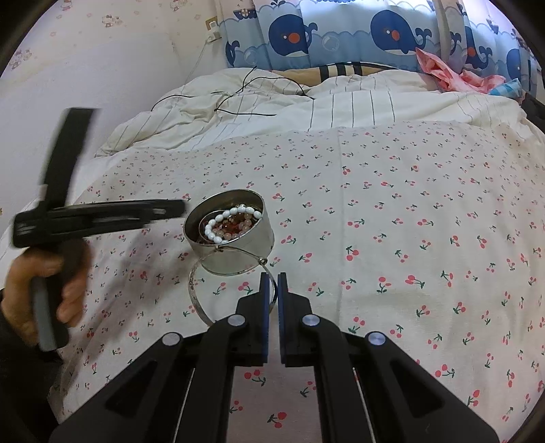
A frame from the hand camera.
**What's the camera depth reading for pixel x=287, y=113 in millimetres?**
518

**Where along the depth axis is pixel x=201, y=277, counting from the camera in millimetres?**
223

**what depth is pixel x=168, y=130 at
Answer in millimetres.**
642

**Depth of pixel x=309, y=224 from the viewer in millimetres?**
240

**whether pixel x=178, y=149 is farther from the viewer than pixel x=393, y=285**
Yes

**How much distance separates the camera from pixel x=373, y=173 in millimetres?**
274

